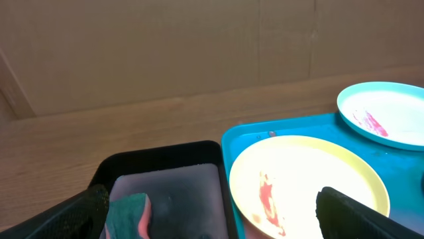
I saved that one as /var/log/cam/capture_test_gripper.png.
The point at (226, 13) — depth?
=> About 53.2 cm.
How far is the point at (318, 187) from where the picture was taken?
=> About 28.7 cm.
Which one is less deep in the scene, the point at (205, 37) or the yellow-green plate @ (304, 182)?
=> The yellow-green plate @ (304, 182).
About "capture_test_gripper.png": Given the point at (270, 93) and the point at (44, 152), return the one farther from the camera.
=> The point at (270, 93).
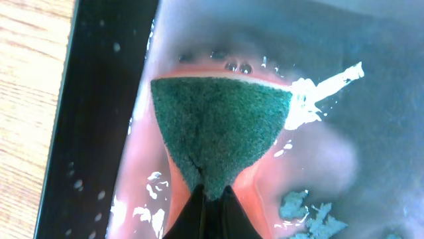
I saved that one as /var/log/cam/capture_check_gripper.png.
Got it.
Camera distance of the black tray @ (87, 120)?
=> About 8.7 cm.
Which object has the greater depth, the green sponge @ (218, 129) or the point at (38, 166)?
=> The point at (38, 166).
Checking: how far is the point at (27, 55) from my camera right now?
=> About 12.4 cm.
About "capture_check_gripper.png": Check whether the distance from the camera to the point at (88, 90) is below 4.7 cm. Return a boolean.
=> False
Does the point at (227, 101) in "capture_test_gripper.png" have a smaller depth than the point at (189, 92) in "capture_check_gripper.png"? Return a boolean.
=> False
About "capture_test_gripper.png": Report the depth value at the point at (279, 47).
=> About 58.0 cm.
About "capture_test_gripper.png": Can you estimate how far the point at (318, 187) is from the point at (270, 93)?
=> About 32.7 cm.
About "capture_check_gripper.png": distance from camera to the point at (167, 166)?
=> About 11.5 cm.
